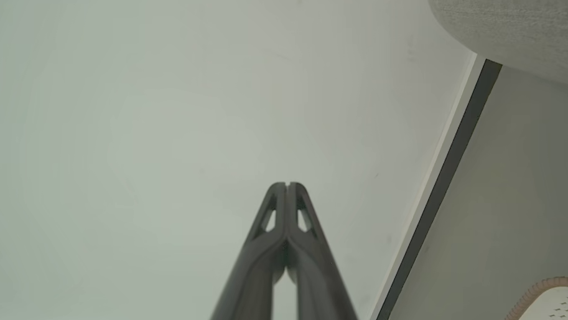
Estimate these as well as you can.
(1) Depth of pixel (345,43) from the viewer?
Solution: around 58 cm
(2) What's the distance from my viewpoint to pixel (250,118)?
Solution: around 64 cm
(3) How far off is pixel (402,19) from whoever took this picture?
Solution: around 57 cm
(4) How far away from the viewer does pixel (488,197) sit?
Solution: around 64 cm
